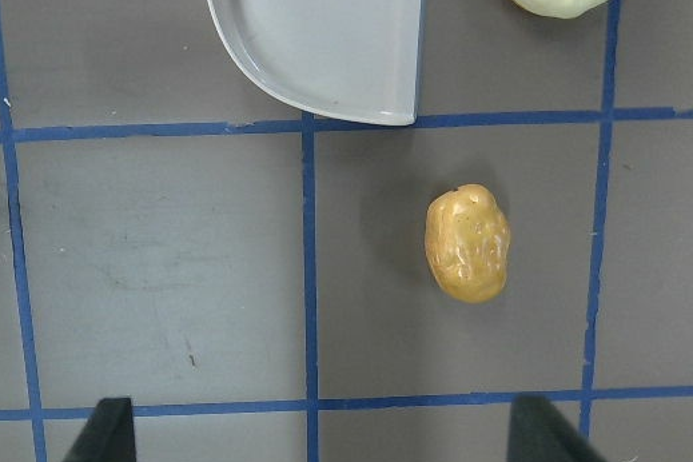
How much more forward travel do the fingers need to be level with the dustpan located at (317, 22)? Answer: Estimated 14.2in.
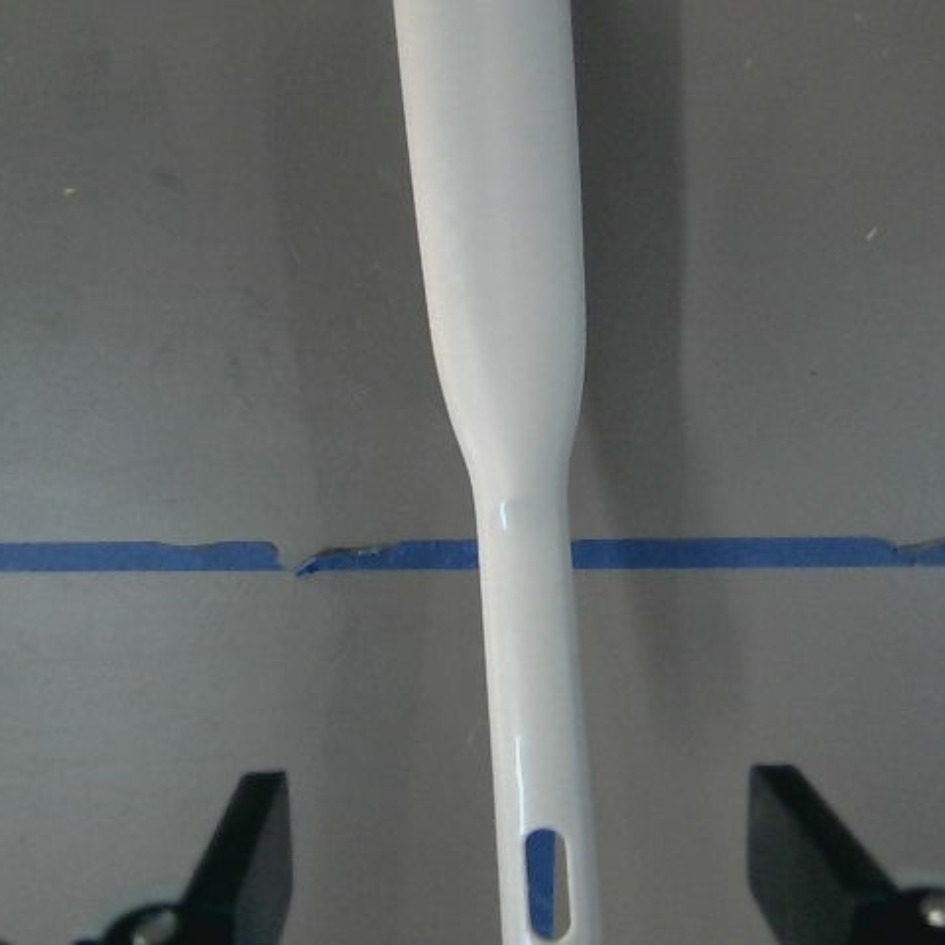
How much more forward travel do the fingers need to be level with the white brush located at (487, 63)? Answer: Estimated 2.2in.
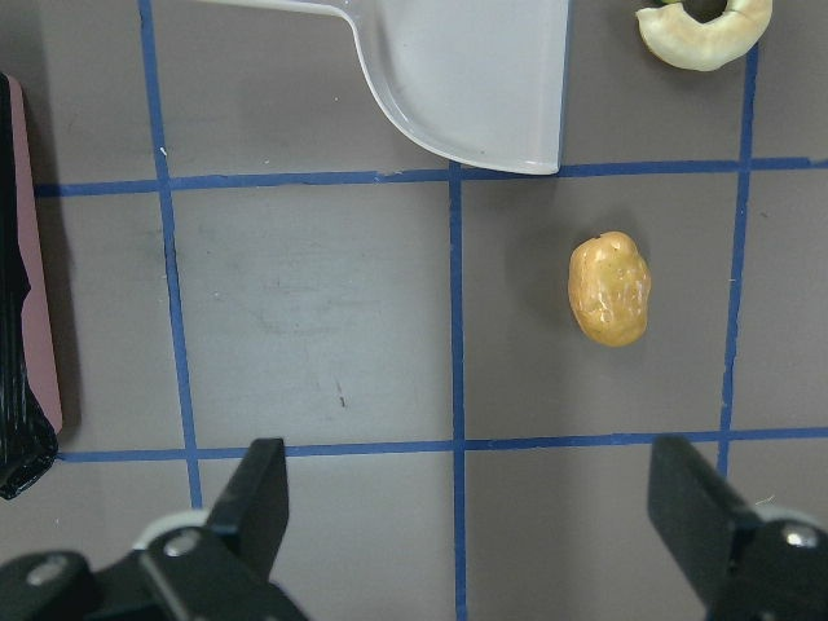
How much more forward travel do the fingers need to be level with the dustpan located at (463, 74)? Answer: Estimated 14.2in.
